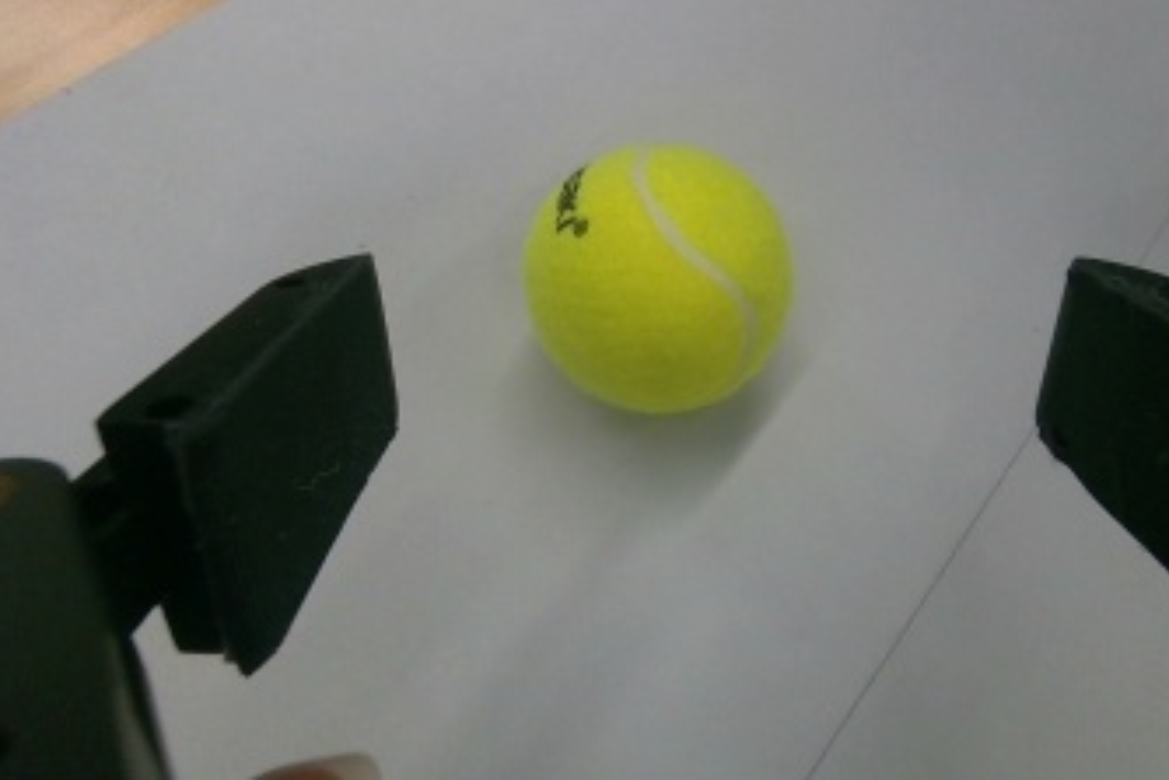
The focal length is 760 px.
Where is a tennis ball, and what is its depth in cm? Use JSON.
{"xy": [656, 246], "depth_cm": 15.8}
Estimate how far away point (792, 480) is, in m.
0.205
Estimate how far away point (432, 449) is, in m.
0.198
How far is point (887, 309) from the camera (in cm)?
23.3
